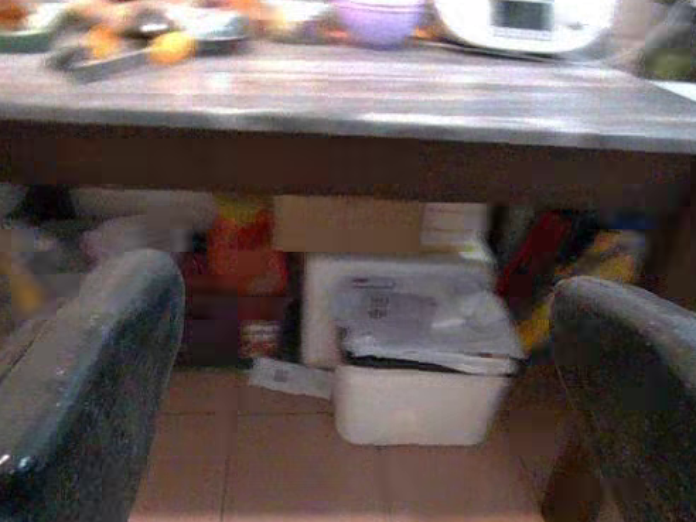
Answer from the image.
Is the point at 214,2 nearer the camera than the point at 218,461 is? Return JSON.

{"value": true}

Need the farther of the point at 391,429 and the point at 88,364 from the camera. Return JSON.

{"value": "point at 391,429"}

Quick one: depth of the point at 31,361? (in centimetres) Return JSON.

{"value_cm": 6.4}

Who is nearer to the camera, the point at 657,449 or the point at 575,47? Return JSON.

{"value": "point at 657,449"}

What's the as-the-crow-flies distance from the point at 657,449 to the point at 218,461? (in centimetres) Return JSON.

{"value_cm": 105.5}

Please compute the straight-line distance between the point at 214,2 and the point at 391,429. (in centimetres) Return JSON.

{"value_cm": 77.7}

